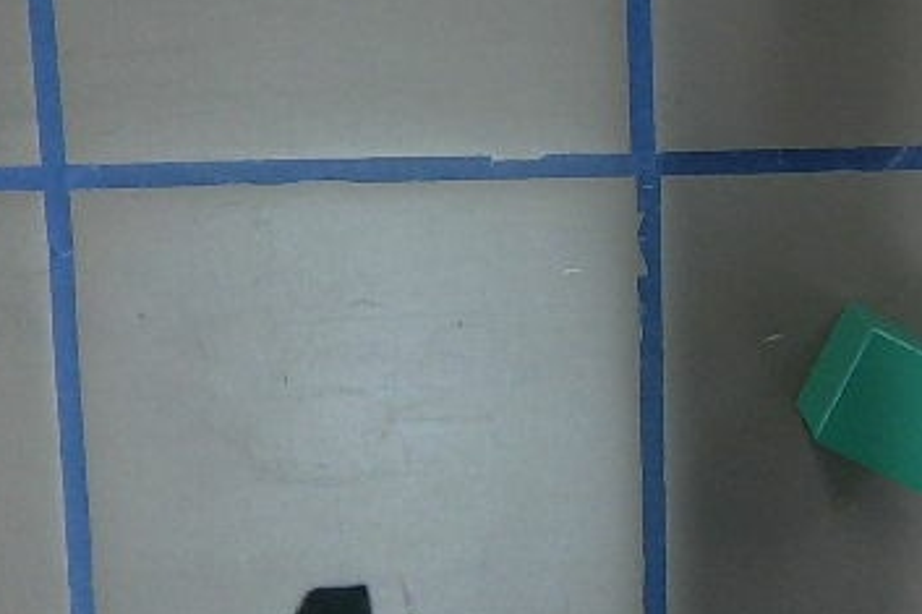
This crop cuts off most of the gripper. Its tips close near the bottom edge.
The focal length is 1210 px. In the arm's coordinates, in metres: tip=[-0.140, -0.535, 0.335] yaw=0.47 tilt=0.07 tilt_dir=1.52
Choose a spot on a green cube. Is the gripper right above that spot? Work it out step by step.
Green cube: pixel (884, 401)
Going straight down, the gripper lands at: (648, 266)
Offset right in the picture: about 0.087 m
Offset up in the picture: about -0.048 m
Picture right, in the arm's axes = (cos(yaw), sin(yaw)) = (cos(0.47), sin(0.47)) = (0.892, 0.453)
Picture up, in the arm's axes = (-sin(yaw), cos(yaw)) = (-0.453, 0.892)
Move = offset right * picture right + offset up * picture up = 0.087 * (0.892, 0.453) + (-0.048) * (-0.453, 0.892) = (0.099, -0.003) m
Target = tip + move = (-0.140, -0.535) + (0.099, -0.003) = (-0.041, -0.538) m
Length of the move = sqrt(0.099^2 + (-0.003)^2) = 0.099 m
Lined up (within 0.02 m)? 0.099 >= 0.02, so no
